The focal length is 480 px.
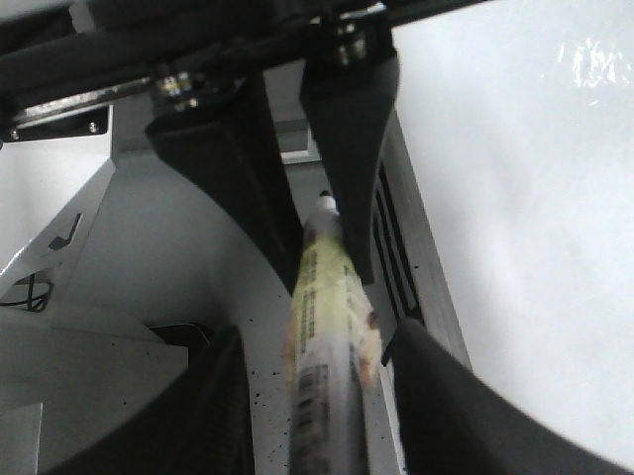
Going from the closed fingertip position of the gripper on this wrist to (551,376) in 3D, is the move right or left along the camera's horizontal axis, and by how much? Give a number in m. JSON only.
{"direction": "right", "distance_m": 0.111}

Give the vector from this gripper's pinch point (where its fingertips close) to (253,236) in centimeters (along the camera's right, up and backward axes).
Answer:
(-1.9, 2.9, -1.6)

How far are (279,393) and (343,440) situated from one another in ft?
3.380

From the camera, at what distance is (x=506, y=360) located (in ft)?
0.837

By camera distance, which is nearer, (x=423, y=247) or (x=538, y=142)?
(x=538, y=142)

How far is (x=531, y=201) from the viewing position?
260mm

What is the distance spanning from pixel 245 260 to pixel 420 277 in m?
0.940

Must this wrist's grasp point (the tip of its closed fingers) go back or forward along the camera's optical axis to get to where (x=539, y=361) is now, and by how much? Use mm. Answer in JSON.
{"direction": "forward", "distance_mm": 125}

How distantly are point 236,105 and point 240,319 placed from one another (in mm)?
1068

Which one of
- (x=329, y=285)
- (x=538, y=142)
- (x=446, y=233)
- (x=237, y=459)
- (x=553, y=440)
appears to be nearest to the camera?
(x=553, y=440)

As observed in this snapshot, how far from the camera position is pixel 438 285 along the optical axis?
293 mm

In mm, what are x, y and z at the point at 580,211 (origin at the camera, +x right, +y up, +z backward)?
(127, 8, -240)

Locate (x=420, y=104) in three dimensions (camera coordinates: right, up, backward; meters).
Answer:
(0.068, 0.084, -0.331)

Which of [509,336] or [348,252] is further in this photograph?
[509,336]

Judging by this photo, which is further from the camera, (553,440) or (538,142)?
(538,142)

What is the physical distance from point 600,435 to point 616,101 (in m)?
0.156

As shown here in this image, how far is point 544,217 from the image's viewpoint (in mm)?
253

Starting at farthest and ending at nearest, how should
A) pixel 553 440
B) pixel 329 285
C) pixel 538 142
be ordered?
pixel 538 142, pixel 329 285, pixel 553 440

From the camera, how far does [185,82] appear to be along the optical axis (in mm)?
105

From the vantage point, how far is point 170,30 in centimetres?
10.5

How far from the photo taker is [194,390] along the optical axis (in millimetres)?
83

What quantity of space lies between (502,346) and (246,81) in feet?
0.658

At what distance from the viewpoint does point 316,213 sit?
160 mm

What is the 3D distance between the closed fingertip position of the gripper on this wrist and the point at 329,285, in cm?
1.9

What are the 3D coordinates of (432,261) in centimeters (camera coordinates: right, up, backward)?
(6.9, -2.1, -29.9)

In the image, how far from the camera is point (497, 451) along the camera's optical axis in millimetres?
65

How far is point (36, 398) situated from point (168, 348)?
13.51 inches
